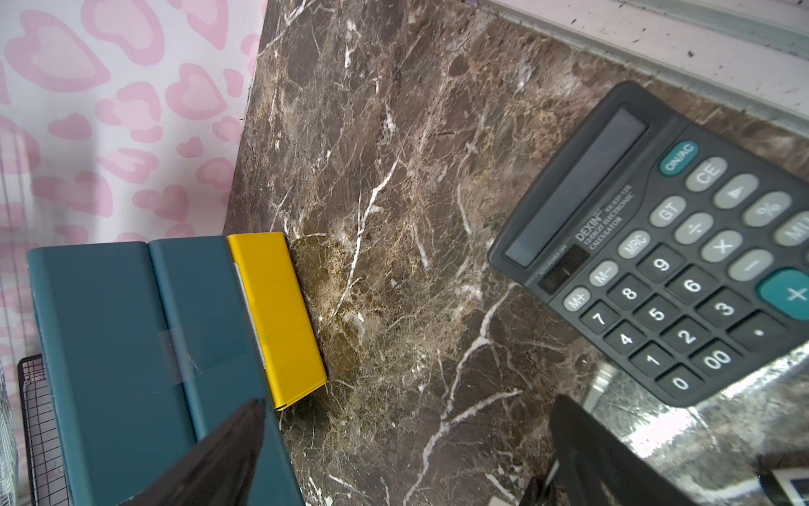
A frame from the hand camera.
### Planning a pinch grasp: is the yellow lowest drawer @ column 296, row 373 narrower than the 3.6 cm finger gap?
no

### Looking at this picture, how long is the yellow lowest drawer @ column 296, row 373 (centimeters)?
20.1 cm

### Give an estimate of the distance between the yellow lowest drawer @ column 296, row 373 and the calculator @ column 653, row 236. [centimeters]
34.7 cm

